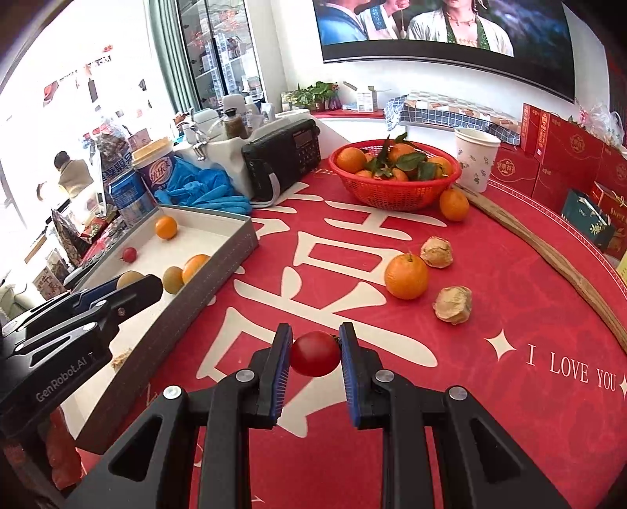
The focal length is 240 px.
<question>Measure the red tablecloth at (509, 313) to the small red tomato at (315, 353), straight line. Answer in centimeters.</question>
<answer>Approximately 16.8 centimeters.</answer>
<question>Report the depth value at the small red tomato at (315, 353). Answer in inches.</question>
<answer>Approximately 4.3 inches.</answer>
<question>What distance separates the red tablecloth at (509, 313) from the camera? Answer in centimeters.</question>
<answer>Approximately 15.2 centimeters.</answer>
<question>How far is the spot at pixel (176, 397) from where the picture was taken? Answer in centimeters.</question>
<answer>Approximately 6.2 centimeters.</answer>
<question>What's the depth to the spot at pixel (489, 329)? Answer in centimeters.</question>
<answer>Approximately 14.7 centimeters.</answer>
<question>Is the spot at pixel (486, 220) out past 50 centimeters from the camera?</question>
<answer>No.</answer>
